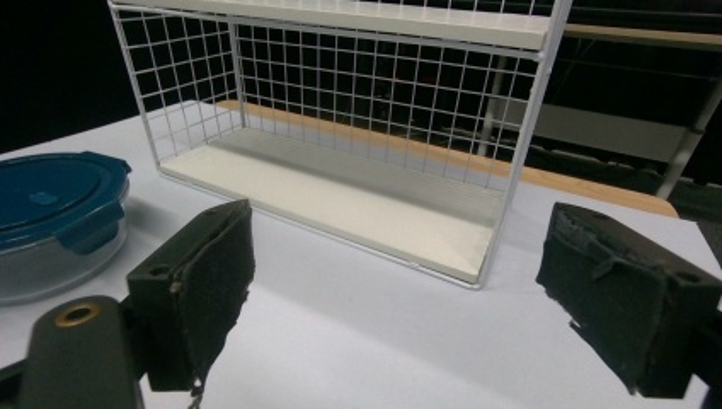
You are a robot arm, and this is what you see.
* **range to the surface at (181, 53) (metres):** 0.86
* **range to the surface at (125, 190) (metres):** 0.31
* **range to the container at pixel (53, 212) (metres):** 0.27
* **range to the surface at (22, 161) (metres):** 0.33
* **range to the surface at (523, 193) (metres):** 0.46
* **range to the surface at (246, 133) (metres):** 0.55
